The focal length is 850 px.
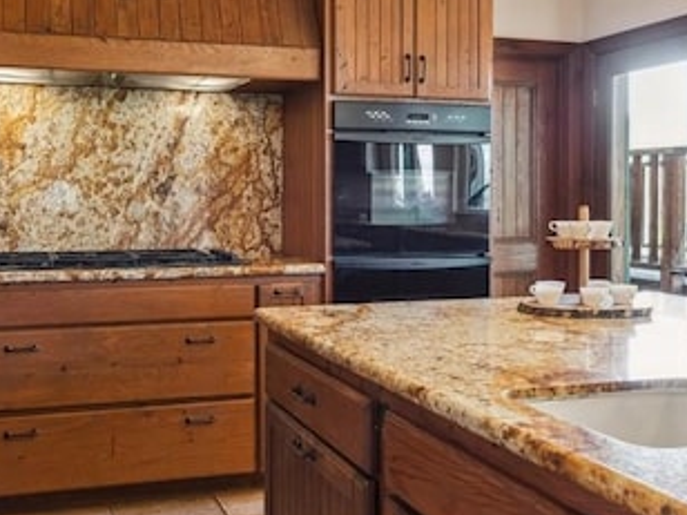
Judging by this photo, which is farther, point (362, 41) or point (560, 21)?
point (560, 21)

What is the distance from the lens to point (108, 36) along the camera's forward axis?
3182 millimetres

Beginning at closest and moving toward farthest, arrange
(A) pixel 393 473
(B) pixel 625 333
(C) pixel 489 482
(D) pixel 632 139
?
(C) pixel 489 482 → (A) pixel 393 473 → (B) pixel 625 333 → (D) pixel 632 139

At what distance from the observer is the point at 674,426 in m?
1.43

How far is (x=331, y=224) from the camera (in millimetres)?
3503

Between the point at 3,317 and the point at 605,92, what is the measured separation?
10.2 feet

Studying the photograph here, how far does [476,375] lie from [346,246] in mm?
2158

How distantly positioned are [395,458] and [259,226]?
8.51ft

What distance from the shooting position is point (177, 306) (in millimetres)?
3223

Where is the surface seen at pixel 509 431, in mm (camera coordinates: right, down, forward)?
(207, 217, 1089)

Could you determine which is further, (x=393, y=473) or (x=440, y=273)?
(x=440, y=273)

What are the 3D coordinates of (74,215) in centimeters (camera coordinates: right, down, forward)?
(-117, -18, 364)

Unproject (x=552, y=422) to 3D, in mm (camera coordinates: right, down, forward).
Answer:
(264, 209, 1109)

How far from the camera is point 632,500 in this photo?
88 cm

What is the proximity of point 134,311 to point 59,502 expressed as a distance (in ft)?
2.61

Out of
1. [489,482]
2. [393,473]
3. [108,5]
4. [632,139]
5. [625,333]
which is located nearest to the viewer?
[489,482]

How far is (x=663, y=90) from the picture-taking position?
4.07m

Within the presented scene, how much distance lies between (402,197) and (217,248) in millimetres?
881

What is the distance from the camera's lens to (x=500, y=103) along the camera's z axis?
4.45 metres

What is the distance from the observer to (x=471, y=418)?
1174 mm

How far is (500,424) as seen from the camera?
1113mm

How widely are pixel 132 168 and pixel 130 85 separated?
0.36m

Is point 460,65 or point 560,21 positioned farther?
point 560,21
